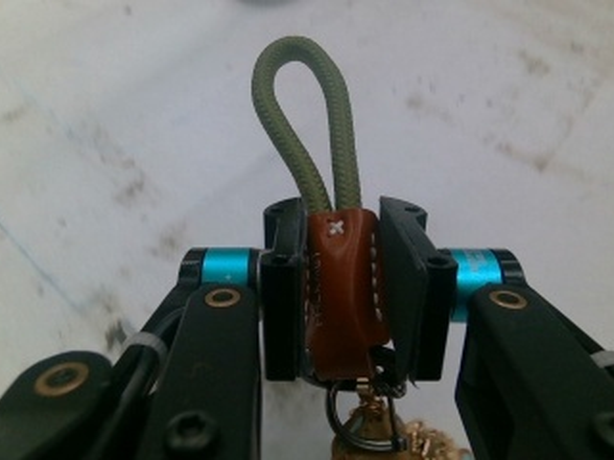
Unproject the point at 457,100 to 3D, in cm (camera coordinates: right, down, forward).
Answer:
(8.0, -6.9, 22.0)

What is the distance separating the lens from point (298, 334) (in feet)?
0.280

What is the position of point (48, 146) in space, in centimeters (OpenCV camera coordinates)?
(-13.4, -4.3, 21.3)

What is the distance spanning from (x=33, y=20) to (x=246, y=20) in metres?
0.150

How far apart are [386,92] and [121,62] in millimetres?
160

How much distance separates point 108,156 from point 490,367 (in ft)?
0.656

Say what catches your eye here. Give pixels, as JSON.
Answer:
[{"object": "dark metal ring", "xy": [369, 422]}]

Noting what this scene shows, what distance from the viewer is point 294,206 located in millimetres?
107

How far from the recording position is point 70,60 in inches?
10.02

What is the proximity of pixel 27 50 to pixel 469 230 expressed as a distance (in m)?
0.286

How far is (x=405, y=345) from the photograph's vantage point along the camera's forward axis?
85mm

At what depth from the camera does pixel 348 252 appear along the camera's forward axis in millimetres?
96

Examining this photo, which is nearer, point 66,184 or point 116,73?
point 66,184

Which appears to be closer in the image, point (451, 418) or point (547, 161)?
point (451, 418)

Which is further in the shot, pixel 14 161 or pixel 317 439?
pixel 14 161

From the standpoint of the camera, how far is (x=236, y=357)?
61 millimetres

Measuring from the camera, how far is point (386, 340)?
94mm

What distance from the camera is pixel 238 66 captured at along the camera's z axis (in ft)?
0.795
